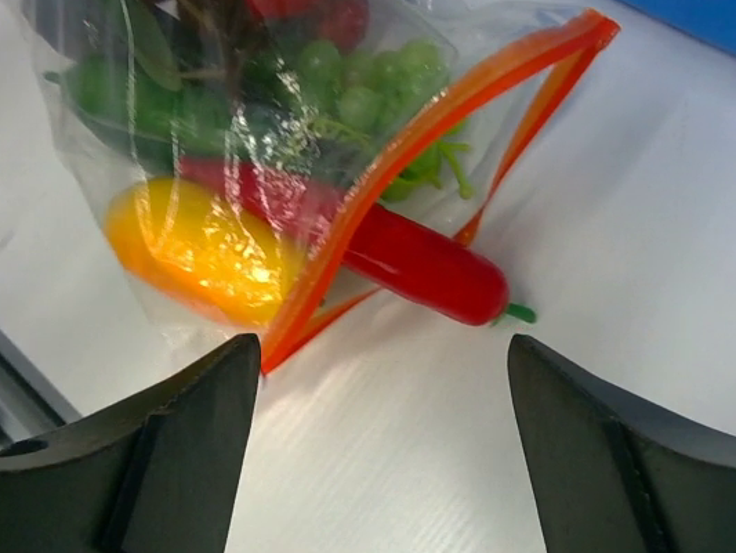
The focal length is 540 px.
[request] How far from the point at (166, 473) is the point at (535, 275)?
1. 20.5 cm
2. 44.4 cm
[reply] 1. 20.5 cm
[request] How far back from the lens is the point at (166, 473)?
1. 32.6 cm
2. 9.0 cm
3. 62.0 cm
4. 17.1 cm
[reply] 2. 9.0 cm
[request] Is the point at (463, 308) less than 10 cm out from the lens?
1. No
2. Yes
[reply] 1. No
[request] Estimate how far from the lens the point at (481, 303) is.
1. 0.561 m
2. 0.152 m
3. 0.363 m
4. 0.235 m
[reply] 4. 0.235 m
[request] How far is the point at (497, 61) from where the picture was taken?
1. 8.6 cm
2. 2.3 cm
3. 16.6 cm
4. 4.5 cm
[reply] 3. 16.6 cm
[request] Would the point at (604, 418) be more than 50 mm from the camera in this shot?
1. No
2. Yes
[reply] 2. Yes
